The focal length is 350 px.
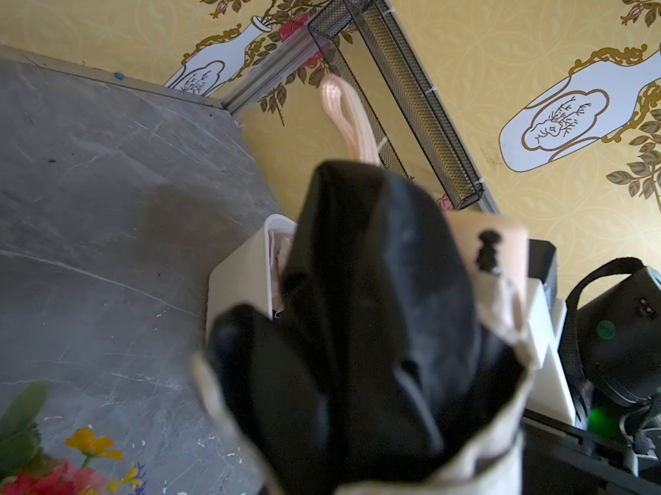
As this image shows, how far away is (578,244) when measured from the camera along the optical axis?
25.44 inches

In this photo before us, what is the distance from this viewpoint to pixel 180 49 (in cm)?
63.4

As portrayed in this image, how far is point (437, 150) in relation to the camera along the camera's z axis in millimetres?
675

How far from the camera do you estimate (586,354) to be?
0.628ft

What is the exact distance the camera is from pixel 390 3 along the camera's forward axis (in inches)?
26.54

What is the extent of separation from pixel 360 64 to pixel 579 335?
0.693m

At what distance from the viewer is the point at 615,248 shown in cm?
62.2

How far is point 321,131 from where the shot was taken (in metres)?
0.808

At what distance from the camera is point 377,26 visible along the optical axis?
0.682m

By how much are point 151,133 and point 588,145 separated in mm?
787

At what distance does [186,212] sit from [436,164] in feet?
1.501

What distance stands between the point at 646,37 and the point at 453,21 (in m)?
0.349

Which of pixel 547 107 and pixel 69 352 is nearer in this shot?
pixel 69 352

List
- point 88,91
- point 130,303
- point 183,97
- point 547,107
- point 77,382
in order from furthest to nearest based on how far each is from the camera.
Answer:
point 183,97 > point 547,107 > point 88,91 > point 130,303 > point 77,382

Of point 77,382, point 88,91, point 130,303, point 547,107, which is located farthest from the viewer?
point 547,107

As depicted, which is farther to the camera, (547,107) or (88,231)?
(547,107)

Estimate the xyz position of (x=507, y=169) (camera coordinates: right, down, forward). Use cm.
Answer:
(36.9, -15.1, 67.3)

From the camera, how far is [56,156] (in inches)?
18.06

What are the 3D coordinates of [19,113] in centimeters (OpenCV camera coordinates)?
(-35.4, -14.7, 44.6)

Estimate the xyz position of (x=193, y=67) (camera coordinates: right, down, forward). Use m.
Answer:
(-0.259, -0.327, 0.695)

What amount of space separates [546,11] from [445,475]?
31.89 inches

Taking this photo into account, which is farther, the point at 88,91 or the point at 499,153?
the point at 499,153

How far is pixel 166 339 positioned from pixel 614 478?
456 mm
